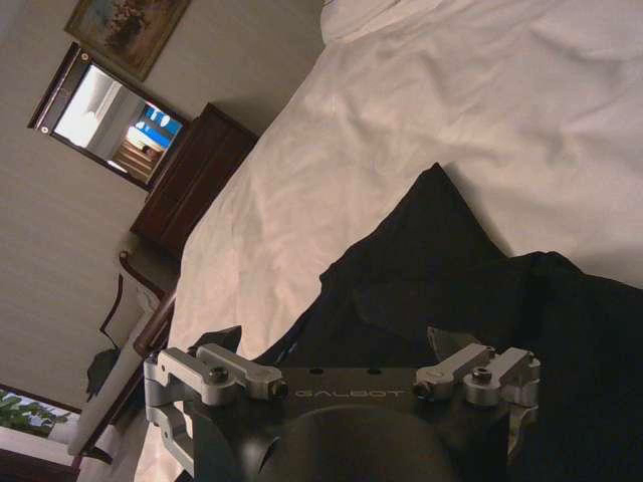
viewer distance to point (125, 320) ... 359 cm
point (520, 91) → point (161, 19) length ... 334 cm
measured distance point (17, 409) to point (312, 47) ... 505 cm
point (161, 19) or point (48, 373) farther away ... Point (48, 373)
